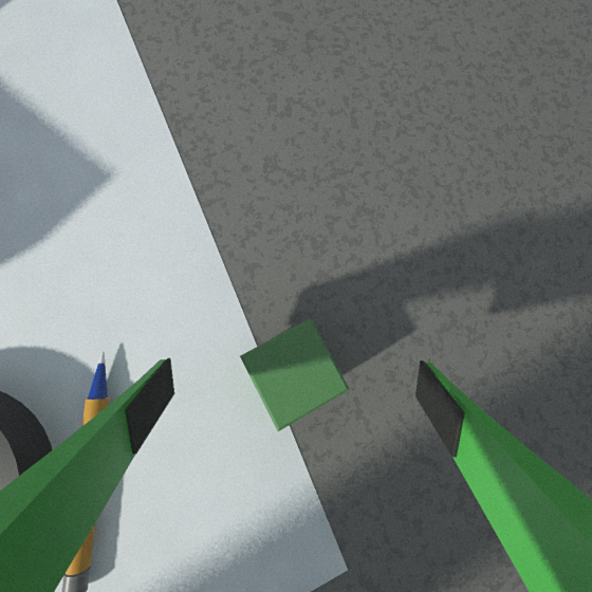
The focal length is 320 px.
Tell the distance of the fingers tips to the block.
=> 11 mm
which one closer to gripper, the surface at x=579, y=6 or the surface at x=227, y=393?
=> The surface at x=227, y=393
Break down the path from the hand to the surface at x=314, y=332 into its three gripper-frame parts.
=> 9 mm to the right, 13 mm up, 19 mm forward
